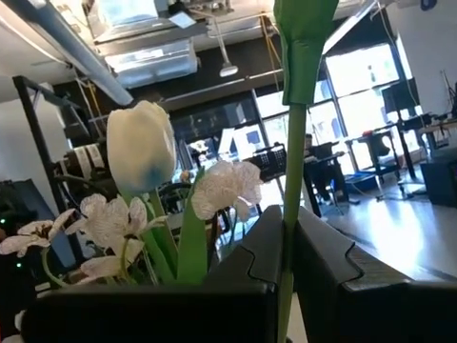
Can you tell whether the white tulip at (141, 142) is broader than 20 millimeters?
Yes
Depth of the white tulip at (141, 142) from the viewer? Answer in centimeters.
Approx. 16 centimeters
